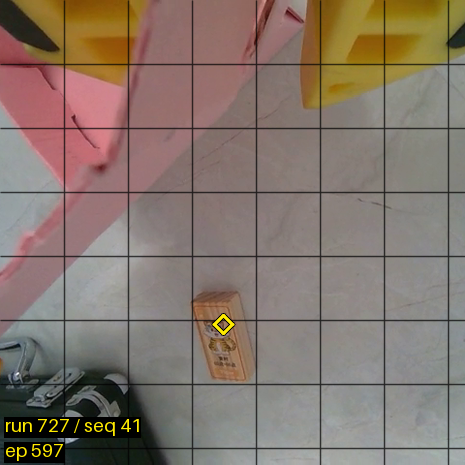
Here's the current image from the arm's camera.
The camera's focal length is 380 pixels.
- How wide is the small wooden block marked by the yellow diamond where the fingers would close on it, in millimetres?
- approximately 32 mm
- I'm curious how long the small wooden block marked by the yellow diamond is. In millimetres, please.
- approximately 62 mm
